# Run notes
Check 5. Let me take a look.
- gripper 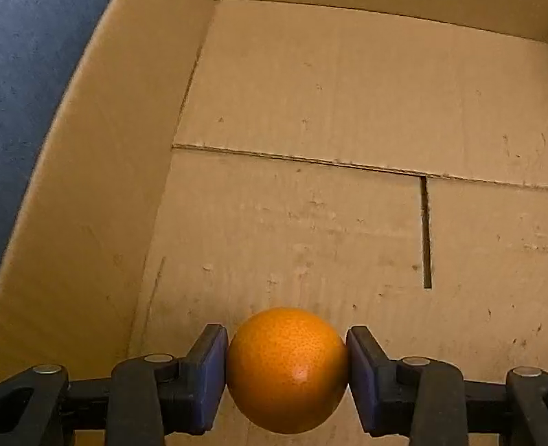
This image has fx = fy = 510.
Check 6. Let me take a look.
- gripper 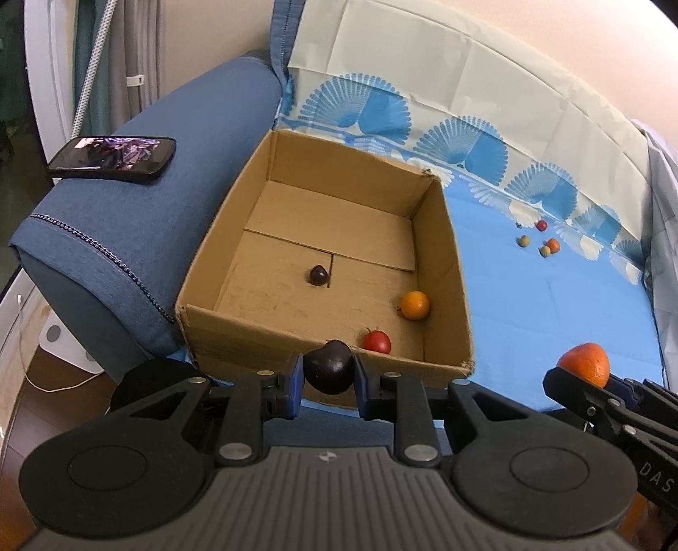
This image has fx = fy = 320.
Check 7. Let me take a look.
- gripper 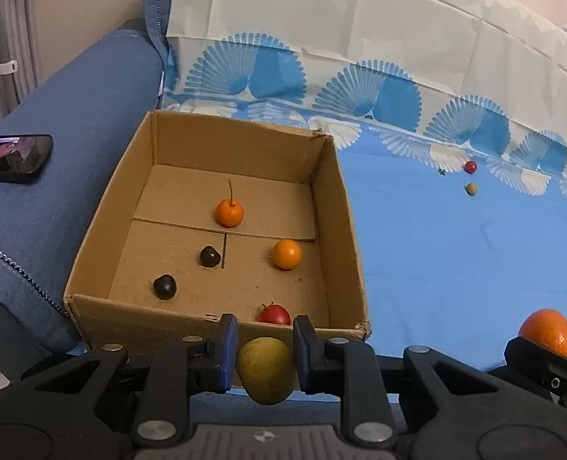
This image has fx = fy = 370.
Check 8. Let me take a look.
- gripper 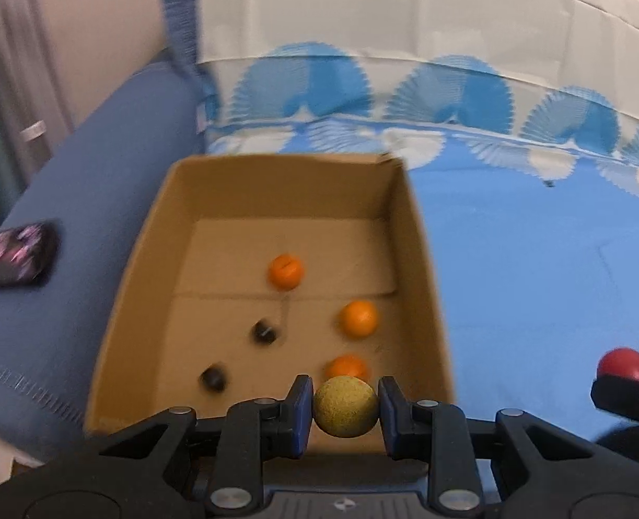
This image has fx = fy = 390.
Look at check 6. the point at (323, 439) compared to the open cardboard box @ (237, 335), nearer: The open cardboard box @ (237, 335).
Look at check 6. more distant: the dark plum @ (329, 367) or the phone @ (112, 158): The phone.
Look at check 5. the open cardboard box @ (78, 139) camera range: 6.4 inches.
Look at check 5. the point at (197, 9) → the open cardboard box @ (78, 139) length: 6.2 inches.
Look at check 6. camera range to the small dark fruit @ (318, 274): 16.0 inches.
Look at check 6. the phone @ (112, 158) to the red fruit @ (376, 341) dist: 14.5 inches.
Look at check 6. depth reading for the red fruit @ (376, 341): 14.0 inches.
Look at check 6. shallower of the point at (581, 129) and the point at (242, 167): The point at (242, 167).
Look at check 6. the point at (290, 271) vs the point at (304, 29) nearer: The point at (290, 271).
